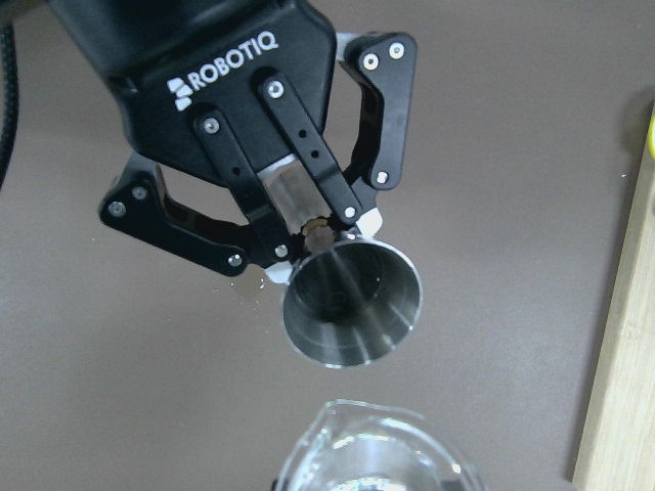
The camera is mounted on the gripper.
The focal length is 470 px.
depth of point <453, 278>
Tell me briefly.

In camera coordinates, point <453, 278> has a depth of 37.5 cm.

distance from camera to point <351, 68>? Tell me briefly.

The estimated depth of point <351, 68> from the camera is 17.6 cm.

Does point <393, 81> lie farther from the camera than point <127, 406>?

No

